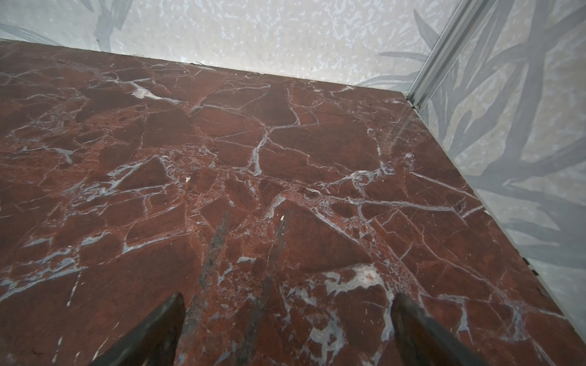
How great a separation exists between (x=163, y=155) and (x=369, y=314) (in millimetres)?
239

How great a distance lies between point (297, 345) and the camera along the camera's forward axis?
5.48 inches

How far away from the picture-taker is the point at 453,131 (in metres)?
0.373

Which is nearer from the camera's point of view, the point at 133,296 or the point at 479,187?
the point at 133,296

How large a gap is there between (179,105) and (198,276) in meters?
0.219

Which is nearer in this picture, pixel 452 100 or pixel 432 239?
pixel 432 239

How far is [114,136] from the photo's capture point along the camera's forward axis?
0.752 ft

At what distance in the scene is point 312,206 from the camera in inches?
8.26

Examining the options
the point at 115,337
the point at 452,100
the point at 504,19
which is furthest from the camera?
the point at 452,100

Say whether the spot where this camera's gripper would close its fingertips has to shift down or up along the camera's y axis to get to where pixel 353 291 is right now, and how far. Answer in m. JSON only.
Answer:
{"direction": "down", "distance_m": 0.030}

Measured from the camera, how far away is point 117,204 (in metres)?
0.181

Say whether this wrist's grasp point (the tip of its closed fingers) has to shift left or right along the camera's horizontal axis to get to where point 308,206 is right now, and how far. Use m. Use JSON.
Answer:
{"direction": "right", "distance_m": 0.025}

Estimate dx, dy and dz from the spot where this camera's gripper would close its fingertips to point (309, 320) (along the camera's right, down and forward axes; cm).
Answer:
(1.9, 4.2, 5.5)

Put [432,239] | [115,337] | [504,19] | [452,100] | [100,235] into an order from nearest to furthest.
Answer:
[115,337] < [100,235] < [432,239] < [504,19] < [452,100]

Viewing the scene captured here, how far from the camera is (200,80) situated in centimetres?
32.3

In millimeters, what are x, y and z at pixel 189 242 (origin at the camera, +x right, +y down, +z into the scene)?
(-79, 45, 170)

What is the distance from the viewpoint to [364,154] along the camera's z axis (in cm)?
27.3

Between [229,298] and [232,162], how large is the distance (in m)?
0.130

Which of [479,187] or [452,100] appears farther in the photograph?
[452,100]

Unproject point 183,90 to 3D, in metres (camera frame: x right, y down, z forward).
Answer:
(-0.148, -0.129, 0.301)

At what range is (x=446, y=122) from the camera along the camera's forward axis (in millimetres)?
388

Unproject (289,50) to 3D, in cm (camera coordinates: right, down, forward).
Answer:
(0.8, -23.3, 38.2)

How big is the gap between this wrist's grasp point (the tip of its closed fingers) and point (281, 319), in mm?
66

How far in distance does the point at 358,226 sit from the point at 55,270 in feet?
0.792

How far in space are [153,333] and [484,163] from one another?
441 mm

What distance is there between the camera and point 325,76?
0.417 m

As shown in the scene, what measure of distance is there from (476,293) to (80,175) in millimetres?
373
